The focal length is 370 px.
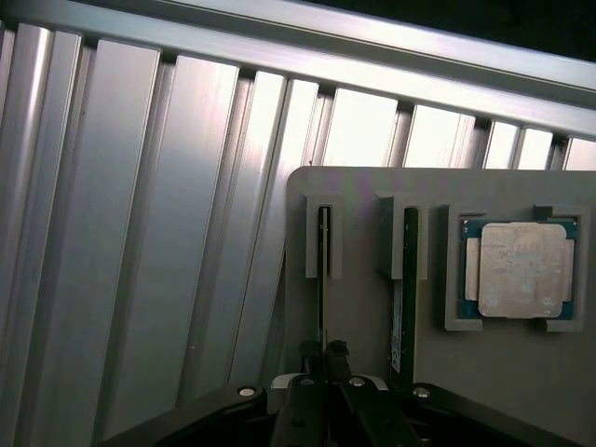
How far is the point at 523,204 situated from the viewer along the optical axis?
176mm

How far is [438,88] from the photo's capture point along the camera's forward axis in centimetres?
18.1

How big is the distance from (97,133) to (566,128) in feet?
0.768

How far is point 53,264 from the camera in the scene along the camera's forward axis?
0.600 ft

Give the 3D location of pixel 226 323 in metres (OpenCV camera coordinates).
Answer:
(-0.035, 0.048, 0.184)

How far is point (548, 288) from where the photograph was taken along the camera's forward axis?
164 mm

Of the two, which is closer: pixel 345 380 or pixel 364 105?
pixel 345 380

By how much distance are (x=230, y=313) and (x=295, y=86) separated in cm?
11.8

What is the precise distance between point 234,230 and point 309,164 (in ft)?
0.163

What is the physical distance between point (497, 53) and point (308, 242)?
0.134 meters

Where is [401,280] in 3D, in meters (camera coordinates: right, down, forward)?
(0.046, 0.023, 0.159)

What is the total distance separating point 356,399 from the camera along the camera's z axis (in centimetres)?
9.4

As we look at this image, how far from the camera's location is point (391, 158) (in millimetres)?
181

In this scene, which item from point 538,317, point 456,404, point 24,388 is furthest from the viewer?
point 24,388

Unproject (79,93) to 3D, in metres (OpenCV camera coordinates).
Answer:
(-0.108, -0.067, 0.181)

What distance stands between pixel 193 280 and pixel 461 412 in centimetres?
13.3

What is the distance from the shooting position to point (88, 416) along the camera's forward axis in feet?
0.609

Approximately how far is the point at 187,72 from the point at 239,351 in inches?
5.57

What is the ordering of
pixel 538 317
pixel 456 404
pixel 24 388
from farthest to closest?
pixel 24 388, pixel 538 317, pixel 456 404

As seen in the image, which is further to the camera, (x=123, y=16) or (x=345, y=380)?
(x=123, y=16)

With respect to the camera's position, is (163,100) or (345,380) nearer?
(345,380)

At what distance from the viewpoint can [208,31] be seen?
17.9cm

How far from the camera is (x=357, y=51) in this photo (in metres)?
0.181
